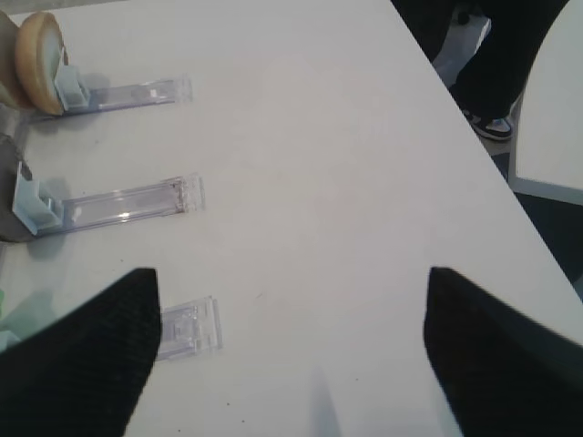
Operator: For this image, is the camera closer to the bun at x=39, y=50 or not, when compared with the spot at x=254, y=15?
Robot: Yes
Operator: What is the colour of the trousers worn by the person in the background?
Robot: Black
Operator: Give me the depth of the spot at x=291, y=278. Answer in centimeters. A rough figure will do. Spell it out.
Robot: Thirty-two centimetres
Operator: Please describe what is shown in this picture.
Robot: The picture shows a tabletop with transparent plastic tracks and bun-like items along the left side, two gripper fingers at the bottom, and part of a person standing beyond the table.
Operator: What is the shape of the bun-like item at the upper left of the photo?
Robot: Round and disc-like
